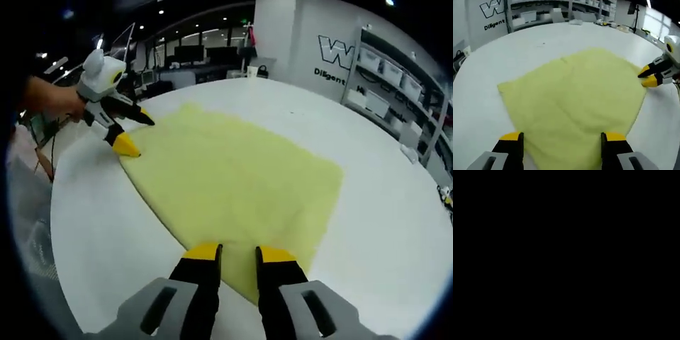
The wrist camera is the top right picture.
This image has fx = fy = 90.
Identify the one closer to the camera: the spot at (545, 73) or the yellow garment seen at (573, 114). The yellow garment seen at (573, 114) is nearer.
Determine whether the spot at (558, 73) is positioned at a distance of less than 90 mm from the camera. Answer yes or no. No.
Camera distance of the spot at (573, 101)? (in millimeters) 158 mm or so.
